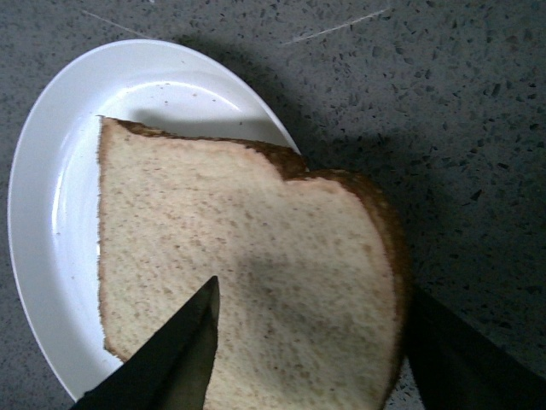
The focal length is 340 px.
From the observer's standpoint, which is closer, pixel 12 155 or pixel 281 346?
pixel 281 346

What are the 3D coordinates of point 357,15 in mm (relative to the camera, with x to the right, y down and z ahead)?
(28, -63, 110)

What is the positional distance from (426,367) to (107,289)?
13.3 centimetres

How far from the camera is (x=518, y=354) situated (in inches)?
3.99

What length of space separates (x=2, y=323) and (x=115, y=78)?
0.689 feet

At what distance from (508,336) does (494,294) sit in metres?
0.013

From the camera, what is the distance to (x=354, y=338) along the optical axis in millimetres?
87

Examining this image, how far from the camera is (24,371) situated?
235 mm

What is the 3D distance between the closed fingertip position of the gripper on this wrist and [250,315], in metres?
0.020

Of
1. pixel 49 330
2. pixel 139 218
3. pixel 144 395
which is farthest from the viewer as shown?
pixel 49 330

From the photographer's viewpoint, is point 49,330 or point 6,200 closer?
point 49,330

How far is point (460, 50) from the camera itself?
0.099 metres

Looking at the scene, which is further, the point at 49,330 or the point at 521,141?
the point at 49,330

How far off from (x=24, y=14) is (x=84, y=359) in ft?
0.636

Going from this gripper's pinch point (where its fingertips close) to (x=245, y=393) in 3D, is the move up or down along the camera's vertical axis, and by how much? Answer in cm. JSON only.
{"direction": "down", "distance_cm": 3.9}

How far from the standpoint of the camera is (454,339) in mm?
73

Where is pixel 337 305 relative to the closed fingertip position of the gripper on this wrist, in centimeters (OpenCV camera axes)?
(0.9, 0.2, -1.2)

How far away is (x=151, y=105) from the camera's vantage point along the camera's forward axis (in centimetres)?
14.5

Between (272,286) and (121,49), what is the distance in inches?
4.22

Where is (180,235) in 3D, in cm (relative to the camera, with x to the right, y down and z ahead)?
(-3.3, 0.9, 12.2)

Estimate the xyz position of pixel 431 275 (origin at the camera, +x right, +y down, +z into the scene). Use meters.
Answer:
(0.051, 0.021, 0.110)

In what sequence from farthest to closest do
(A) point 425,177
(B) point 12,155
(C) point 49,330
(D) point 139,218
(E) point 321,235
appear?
(B) point 12,155
(C) point 49,330
(D) point 139,218
(A) point 425,177
(E) point 321,235

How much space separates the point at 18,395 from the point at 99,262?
17.5 cm

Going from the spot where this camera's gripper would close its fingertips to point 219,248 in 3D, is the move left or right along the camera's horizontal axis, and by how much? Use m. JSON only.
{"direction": "left", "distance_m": 0.025}

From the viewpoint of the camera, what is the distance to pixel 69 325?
0.625ft

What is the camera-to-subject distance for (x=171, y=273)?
0.128 m

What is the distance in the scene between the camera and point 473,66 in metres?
0.098
